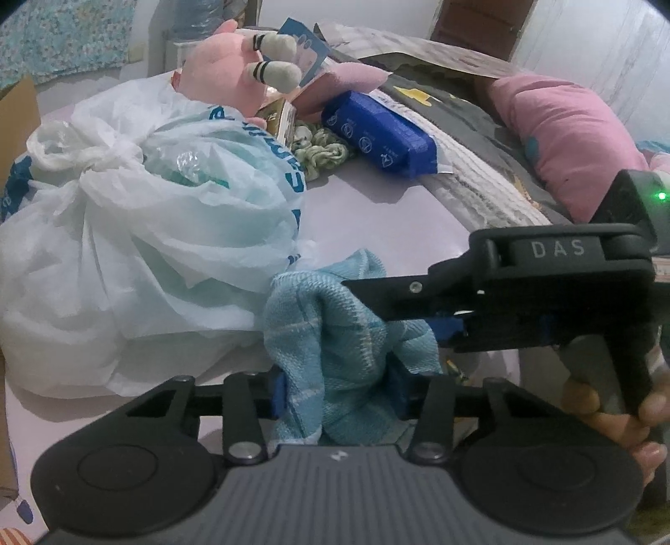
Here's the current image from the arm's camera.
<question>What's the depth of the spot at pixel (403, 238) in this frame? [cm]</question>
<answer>24.6</answer>
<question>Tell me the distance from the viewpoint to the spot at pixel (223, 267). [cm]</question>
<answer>13.2</answer>
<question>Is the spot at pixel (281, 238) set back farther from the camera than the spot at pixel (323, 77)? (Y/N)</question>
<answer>N</answer>
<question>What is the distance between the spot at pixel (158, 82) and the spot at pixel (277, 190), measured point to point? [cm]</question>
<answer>12.1</answer>
